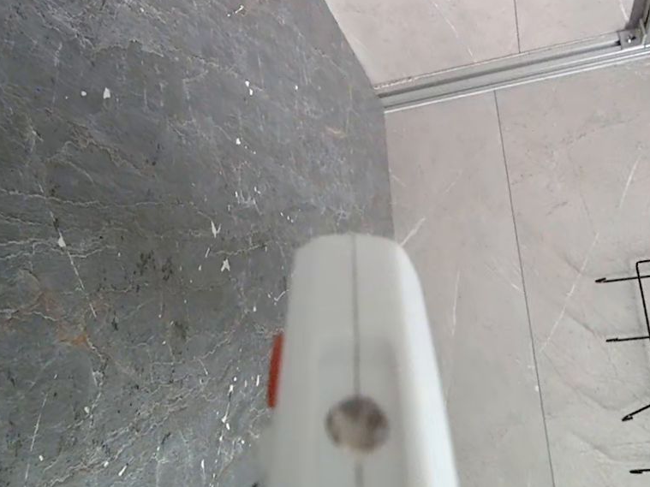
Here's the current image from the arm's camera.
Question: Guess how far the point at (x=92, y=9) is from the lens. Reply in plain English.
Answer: That's 283 mm.

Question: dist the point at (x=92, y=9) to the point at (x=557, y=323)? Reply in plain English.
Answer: ~733 mm

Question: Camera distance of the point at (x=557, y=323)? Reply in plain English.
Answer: About 822 mm from the camera.

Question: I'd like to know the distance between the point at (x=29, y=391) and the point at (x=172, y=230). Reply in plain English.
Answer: They're about 120 mm apart.

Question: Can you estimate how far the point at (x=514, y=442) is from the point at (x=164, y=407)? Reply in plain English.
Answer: Close to 636 mm.

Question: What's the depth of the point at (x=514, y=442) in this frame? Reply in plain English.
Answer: The depth is 812 mm.

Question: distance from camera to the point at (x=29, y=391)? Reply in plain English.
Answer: It's roughly 231 mm from the lens.

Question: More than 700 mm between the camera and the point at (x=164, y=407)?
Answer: No

